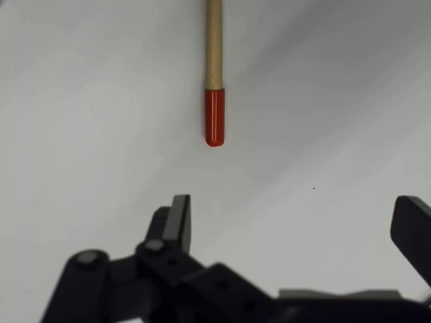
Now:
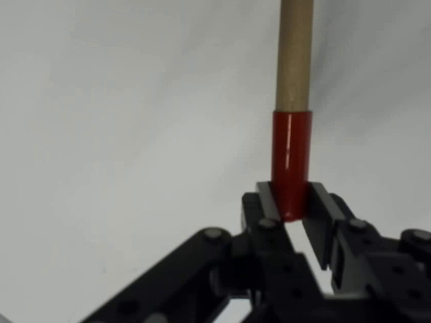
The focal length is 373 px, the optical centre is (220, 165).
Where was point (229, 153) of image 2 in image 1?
[121, 197]
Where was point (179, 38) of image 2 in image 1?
[84, 112]
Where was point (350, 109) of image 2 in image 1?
[207, 169]
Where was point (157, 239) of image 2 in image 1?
[55, 266]
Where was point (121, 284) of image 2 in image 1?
[17, 308]
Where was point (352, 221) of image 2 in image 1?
on the gripper
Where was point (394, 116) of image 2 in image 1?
[235, 174]
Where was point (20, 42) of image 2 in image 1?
out of view
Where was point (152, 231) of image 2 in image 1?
[51, 260]
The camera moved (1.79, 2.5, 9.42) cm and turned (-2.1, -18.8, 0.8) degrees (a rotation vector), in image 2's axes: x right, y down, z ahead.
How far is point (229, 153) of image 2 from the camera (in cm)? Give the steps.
Same point in image 1: (121, 197)
Lens distortion: small
Corrected for the turn = (121, 197) rotated by (2.1, 18.8, -0.8) degrees = (246, 183)
Parallax in y = 183 - 153 = 30 px
Pixels from centre = 183 - 165 = 18 px
Depth = (focal length · move down - pixels from centre · move ahead) / parallax = (373 · 2.5 - 18 · 9.42) / 30 = (932.5 - 169.56) / 30 = 762.94 / 30 = 25.4 cm
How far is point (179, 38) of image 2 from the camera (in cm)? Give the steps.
Same point in image 1: (84, 112)
Lens distortion: small
Corrected for the turn = (84, 112) rotated by (2.1, 18.8, -0.8) degrees = (211, 102)
Parallax in y = 102 - 38 = 64 px
Pixels from centre = 102 - 165 = -63 px
Depth = (focal length · move down - pixels from centre · move ahead) / parallax = (373 · 2.5 - (-63) · 9.42) / 64 = (932.5 - (-593.46)) / 64 = 1525.96 / 64 = 23.8 cm
